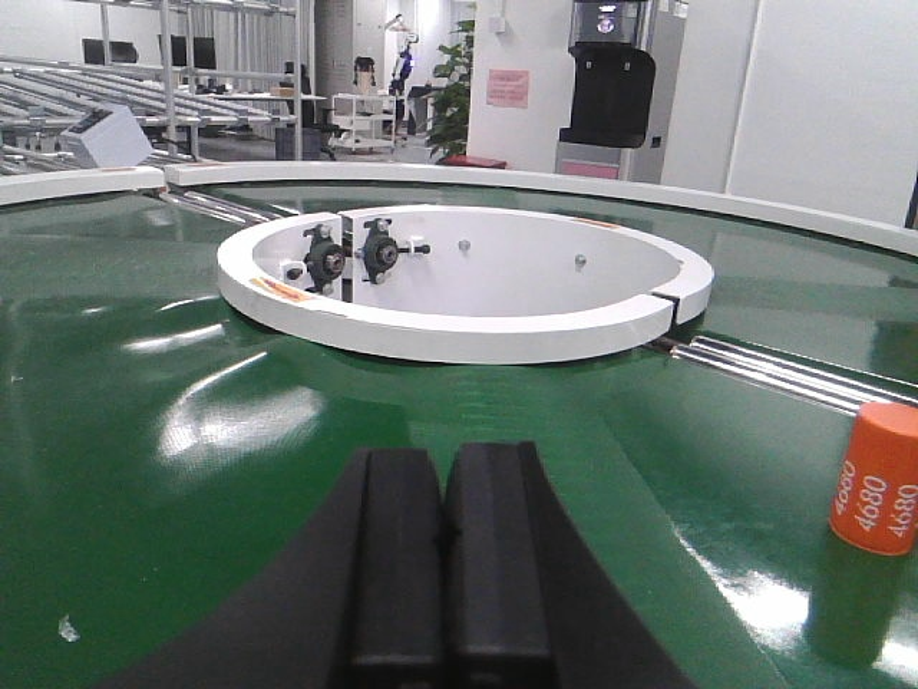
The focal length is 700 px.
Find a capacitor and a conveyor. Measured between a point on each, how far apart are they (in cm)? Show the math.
Capacitor: at (875, 480), depth ≈ 39.2 cm
Conveyor: at (172, 474), depth ≈ 43.1 cm
Difference in the image plane ≈ 40.2 cm
Depth difference = 43.1 − 39.2 = 3.9 cm
Total distance = √(difference in the image plane² + depth difference²) = √(40.2² + 3.9²) = 40.4 cm
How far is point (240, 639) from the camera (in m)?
0.075
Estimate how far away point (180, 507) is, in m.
0.399
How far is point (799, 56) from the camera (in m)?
3.081
